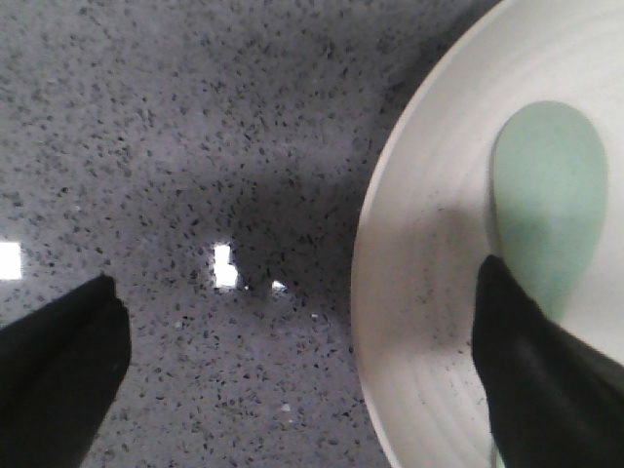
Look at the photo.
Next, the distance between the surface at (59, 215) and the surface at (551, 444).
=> The surface at (551, 444) lies at a distance from the surface at (59, 215) of about 0.177 meters.
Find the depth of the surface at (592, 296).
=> Relative to the camera, the surface at (592, 296) sits at a depth of 0.168 meters.
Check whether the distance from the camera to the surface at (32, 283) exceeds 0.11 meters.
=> Yes
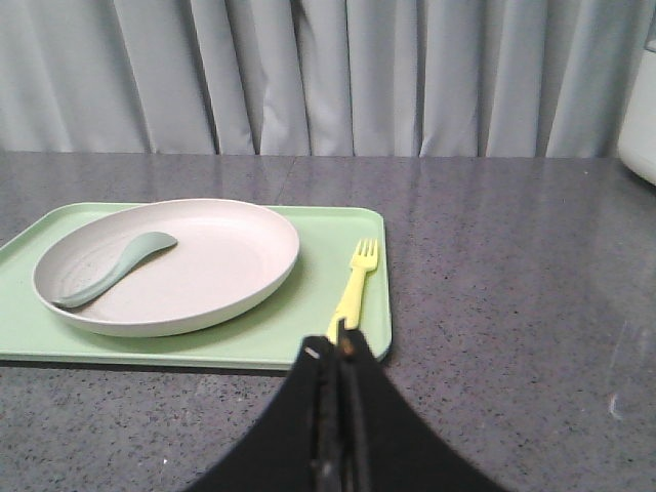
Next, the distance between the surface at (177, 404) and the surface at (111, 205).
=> The surface at (111, 205) lies at a distance from the surface at (177, 404) of about 0.350 meters.
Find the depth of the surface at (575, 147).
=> Relative to the camera, the surface at (575, 147) sits at a depth of 0.759 meters.
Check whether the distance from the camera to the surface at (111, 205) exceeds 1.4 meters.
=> No
